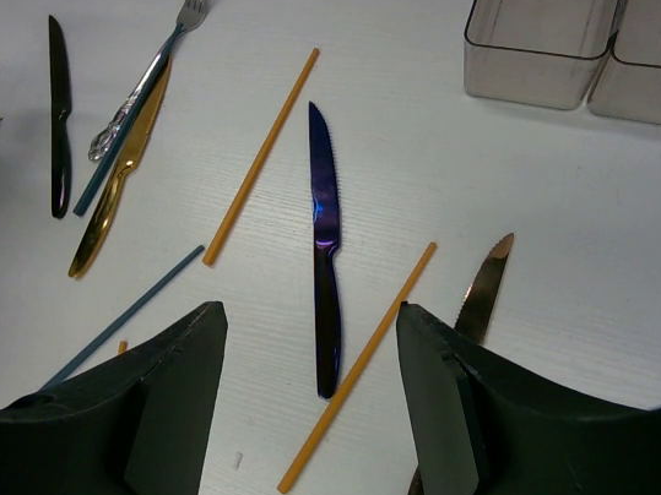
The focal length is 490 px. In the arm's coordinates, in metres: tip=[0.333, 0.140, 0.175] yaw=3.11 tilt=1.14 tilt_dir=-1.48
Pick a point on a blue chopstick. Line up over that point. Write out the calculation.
Blue chopstick: pixel (180, 266)
Spot straight below the gripper: (385, 345)
Offset right in the image ≈ -0.151 m
Offset up in the image ≈ 0.062 m
Image right, in the arm's axes = (cos(yaw), sin(yaw)) = (cos(3.11), sin(3.11)) = (-1.000, 0.032)
Image up, in the arm's axes = (-sin(yaw), cos(yaw)) = (-0.032, -1.000)
Move = offset right * image right + offset up * image up = -0.151 * (-1.000, 0.032) + 0.062 * (-0.032, -1.000) = (0.149, -0.067) m
Target = tip + move = (0.333, 0.140) + (0.149, -0.067) = (0.482, 0.073) m
Distance to move = sqrt(0.149^2 + (-0.067)^2) = 0.163 m
Lined up to begin with (within 0.02 m)? 0.163 >= 0.02, so no
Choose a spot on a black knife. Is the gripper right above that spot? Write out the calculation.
Black knife: pixel (60, 69)
Spot straight below the gripper: (385, 345)
Offset right in the image ≈ -0.288 m
Offset up in the image ≈ 0.259 m
Image right, in the arm's axes = (cos(yaw), sin(yaw)) = (cos(3.11), sin(3.11)) = (-1.000, 0.032)
Image up, in the arm's axes = (-sin(yaw), cos(yaw)) = (-0.032, -1.000)
Move = offset right * image right + offset up * image up = -0.288 * (-1.000, 0.032) + 0.259 * (-0.032, -1.000) = (0.280, -0.268) m
Target = tip + move = (0.333, 0.140) + (0.280, -0.268) = (0.613, -0.128) m
Distance to move = sqrt(0.280^2 + (-0.268)^2) = 0.388 m
Lined up (within 0.02 m)? 0.388 >= 0.02, so no
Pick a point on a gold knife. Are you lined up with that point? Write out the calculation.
Gold knife: pixel (139, 134)
Spot straight below the gripper: (385, 345)
Offset right in the image ≈ -0.197 m
Offset up in the image ≈ 0.179 m
Image right, in the arm's axes = (cos(yaw), sin(yaw)) = (cos(3.11), sin(3.11)) = (-1.000, 0.032)
Image up, in the arm's axes = (-sin(yaw), cos(yaw)) = (-0.032, -1.000)
Move = offset right * image right + offset up * image up = -0.197 * (-1.000, 0.032) + 0.179 * (-0.032, -1.000) = (0.191, -0.185) m
Target = tip + move = (0.333, 0.140) + (0.191, -0.185) = (0.524, -0.045) m
Distance to move = sqrt(0.191^2 + (-0.185)^2) = 0.266 m
Lined up (within 0.02 m)? 0.266 >= 0.02, so no
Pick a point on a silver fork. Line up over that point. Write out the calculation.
Silver fork: pixel (194, 11)
Spot straight below the gripper: (385, 345)
Offset right in the image ≈ -0.150 m
Offset up in the image ≈ 0.287 m
Image right, in the arm's axes = (cos(yaw), sin(yaw)) = (cos(3.11), sin(3.11)) = (-1.000, 0.032)
Image up, in the arm's axes = (-sin(yaw), cos(yaw)) = (-0.032, -1.000)
Move = offset right * image right + offset up * image up = -0.150 * (-1.000, 0.032) + 0.287 * (-0.032, -1.000) = (0.141, -0.292) m
Target = tip + move = (0.333, 0.140) + (0.141, -0.292) = (0.474, -0.152) m
Distance to move = sqrt(0.141^2 + (-0.292)^2) = 0.324 m
Lined up to begin with (within 0.02 m)? 0.324 >= 0.02, so no
